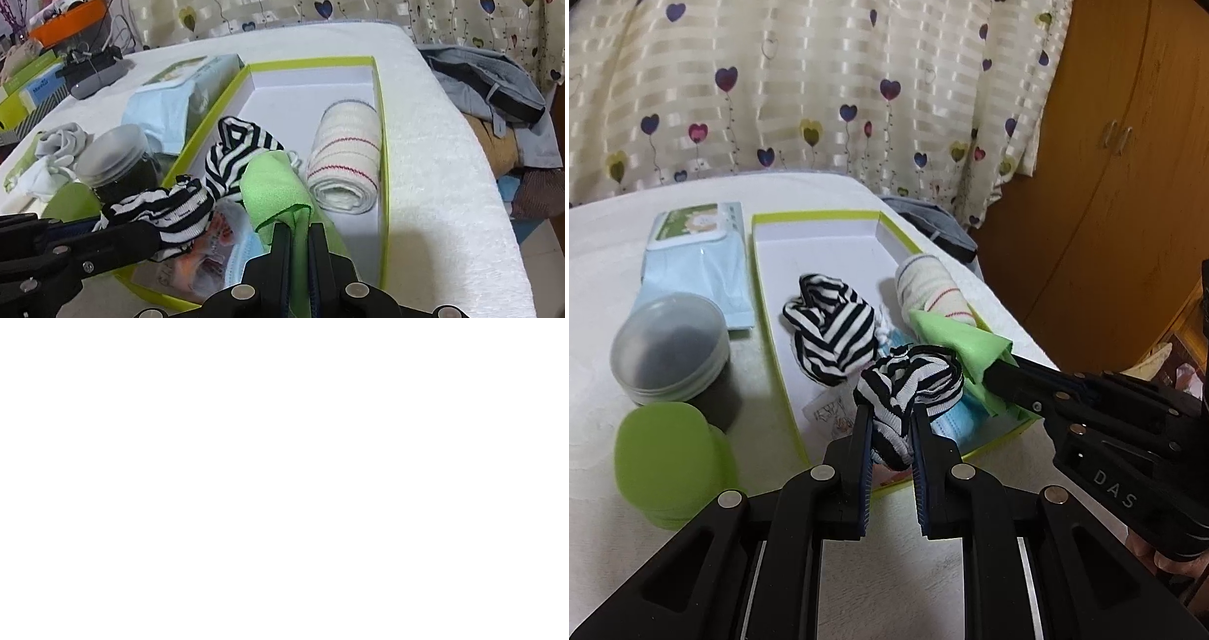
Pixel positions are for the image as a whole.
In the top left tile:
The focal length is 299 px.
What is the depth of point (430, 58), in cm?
60.8
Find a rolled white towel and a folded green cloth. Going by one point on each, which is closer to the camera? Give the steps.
Rolled white towel: at (345, 162), depth ≈ 17.0 cm
Folded green cloth: at (273, 189), depth ≈ 12.5 cm
Depths: 12.5 < 17.0
Closer to the camera: folded green cloth
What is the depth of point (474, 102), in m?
0.525
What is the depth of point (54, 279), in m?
0.071
